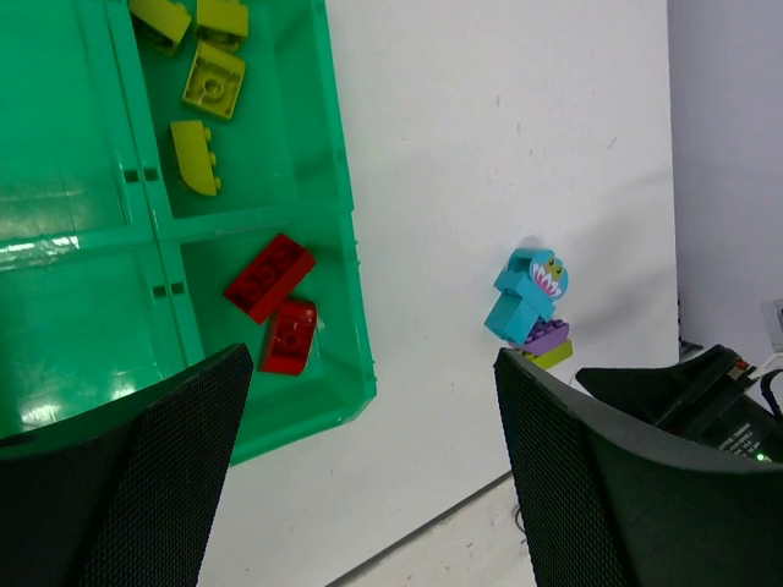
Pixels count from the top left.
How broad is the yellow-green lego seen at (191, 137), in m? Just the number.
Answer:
0.024
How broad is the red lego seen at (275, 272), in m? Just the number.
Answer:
0.037
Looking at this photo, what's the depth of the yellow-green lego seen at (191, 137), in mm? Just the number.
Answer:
300
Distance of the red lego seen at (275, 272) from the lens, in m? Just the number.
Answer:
0.351
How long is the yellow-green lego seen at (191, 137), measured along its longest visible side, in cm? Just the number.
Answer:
4.6
